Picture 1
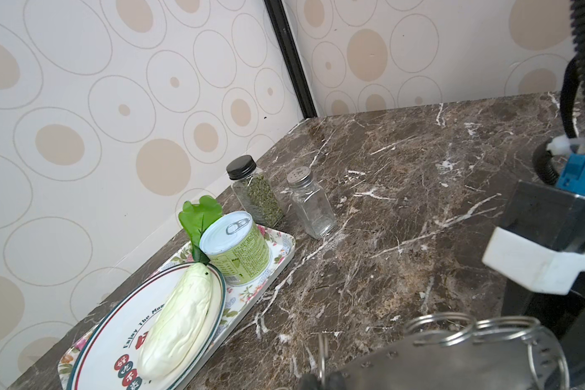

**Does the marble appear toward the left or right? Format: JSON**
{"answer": "right"}

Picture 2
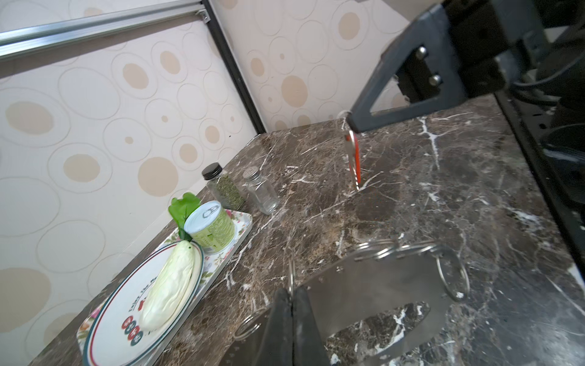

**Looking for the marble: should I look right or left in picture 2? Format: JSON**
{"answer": "right"}

